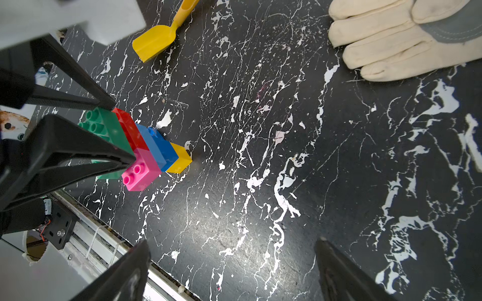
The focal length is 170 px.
Robot, how far are your fingertips from the pink brick, in inches? No need to be exact. Leave out the unit. 5
how far is the work glove away from the gripper tips
Use inches. No need to be exact. Leave out the unit. 12
